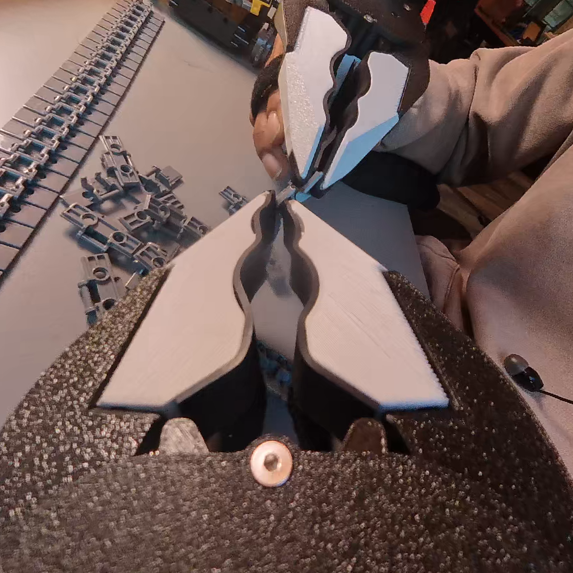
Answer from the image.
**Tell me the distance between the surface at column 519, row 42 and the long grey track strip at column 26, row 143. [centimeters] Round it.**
They're about 498 cm apart.

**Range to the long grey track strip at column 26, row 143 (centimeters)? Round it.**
The depth is 17 cm.

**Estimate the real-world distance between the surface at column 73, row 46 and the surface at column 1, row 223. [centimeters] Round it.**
Around 16 cm, point to point.

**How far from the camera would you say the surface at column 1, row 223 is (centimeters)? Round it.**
Depth: 15 cm.

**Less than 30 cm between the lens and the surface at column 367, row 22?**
yes

